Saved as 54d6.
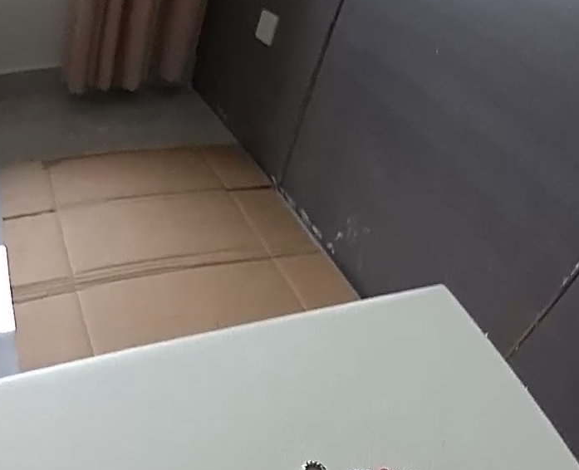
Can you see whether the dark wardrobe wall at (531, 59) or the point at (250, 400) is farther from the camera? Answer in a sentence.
Comparing how far the dark wardrobe wall at (531, 59) and the point at (250, 400) are from the camera, the farther is the dark wardrobe wall at (531, 59).
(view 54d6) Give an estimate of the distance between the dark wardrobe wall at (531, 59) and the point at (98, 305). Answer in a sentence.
The distance separating the dark wardrobe wall at (531, 59) and the point at (98, 305) is roughly 33.4in.
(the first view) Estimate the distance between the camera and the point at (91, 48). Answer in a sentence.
The z-distance from the camera to the point at (91, 48) is 55.7in.
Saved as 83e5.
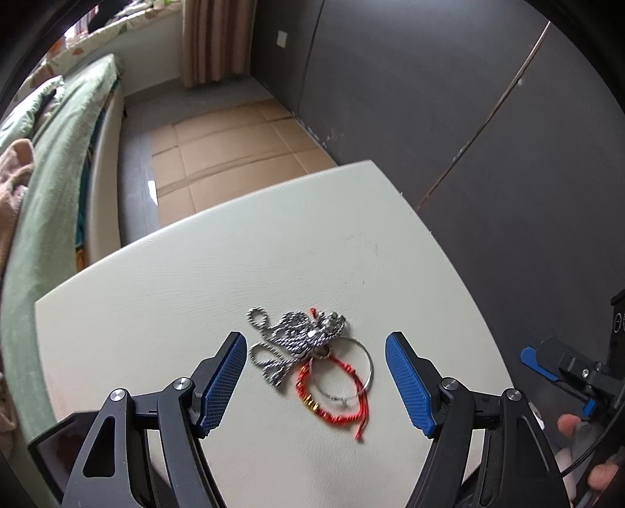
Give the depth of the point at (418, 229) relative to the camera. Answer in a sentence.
The distance between the camera and the point at (418, 229) comes out to 9.5in.
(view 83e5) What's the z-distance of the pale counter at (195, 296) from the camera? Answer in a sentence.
The pale counter at (195, 296) appears at a camera distance of 6.9in.
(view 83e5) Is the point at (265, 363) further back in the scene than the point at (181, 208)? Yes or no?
no
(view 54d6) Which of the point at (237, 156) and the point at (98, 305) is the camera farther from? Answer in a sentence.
Looking at the point at (237, 156) and the point at (98, 305), the one further back is the point at (237, 156).
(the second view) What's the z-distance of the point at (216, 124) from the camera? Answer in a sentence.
The point at (216, 124) has a depth from the camera of 35.7in.
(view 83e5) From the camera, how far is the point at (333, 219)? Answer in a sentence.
Seen from the camera, the point at (333, 219) lies at a depth of 8.9in.
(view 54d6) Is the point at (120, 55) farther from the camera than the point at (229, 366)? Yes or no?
yes
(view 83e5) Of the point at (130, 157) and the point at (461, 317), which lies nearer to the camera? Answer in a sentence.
Comparing the point at (130, 157) with the point at (461, 317), the nearer to the camera is the point at (461, 317).
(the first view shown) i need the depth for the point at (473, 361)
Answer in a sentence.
The camera depth at the point at (473, 361) is 14.4in.
